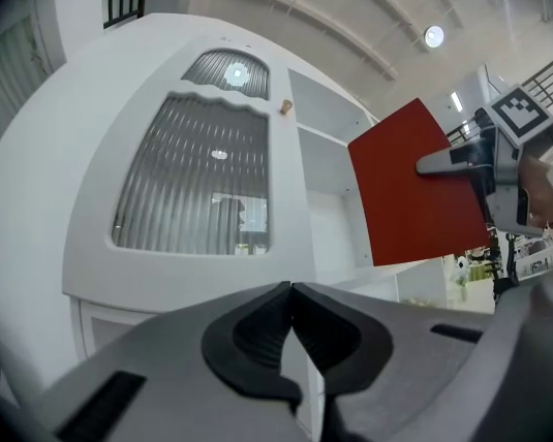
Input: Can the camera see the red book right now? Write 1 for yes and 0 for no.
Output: 1
